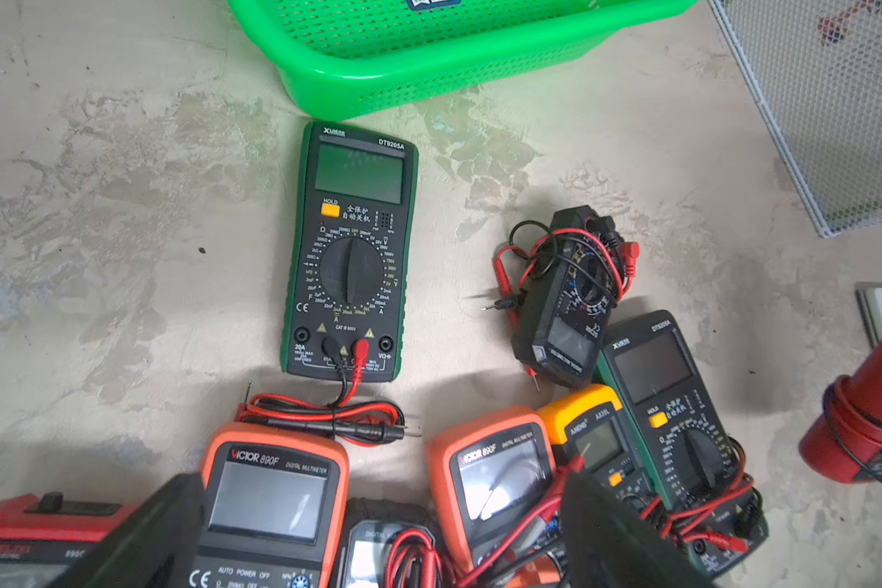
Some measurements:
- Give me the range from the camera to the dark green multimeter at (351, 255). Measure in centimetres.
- 25.2 cm
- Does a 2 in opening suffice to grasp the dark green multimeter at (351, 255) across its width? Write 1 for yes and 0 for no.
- 0
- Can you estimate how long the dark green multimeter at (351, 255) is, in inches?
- 5.9 in
